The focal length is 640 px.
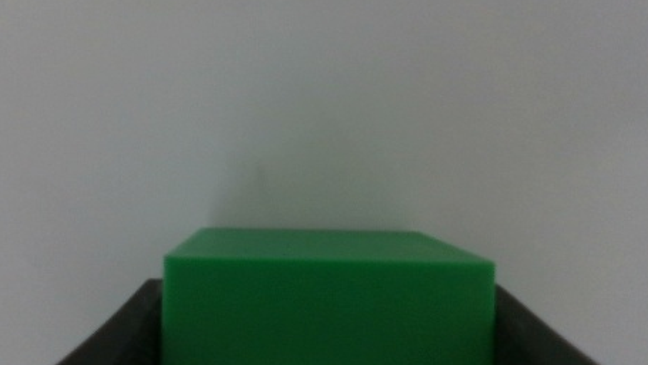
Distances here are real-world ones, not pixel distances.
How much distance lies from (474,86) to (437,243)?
0.144 feet

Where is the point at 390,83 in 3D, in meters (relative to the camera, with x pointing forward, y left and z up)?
(0.156, -0.016, 0.024)

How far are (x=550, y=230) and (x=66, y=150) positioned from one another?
0.383 ft

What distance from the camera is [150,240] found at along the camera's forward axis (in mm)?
152

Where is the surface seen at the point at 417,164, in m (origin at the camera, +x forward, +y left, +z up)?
(0.157, -0.023, 0.004)

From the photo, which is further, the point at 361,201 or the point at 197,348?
the point at 361,201

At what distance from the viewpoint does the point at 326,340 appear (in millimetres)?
104

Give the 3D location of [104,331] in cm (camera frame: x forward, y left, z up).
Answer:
(9.3, 3.2, -2.2)

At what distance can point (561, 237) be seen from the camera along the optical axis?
0.529 feet

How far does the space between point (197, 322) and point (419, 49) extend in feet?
0.289

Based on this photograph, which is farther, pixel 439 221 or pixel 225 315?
pixel 439 221

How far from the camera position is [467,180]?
15.8 centimetres

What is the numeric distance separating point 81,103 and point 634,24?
0.132 metres

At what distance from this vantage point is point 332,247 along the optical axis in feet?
0.400

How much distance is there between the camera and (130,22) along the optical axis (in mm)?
145

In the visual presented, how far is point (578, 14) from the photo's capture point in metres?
0.158

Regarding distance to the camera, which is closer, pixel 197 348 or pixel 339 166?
pixel 197 348

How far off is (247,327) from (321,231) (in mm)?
50

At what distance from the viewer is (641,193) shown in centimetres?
16.2

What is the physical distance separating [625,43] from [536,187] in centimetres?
4.1

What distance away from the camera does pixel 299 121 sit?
15.4 cm
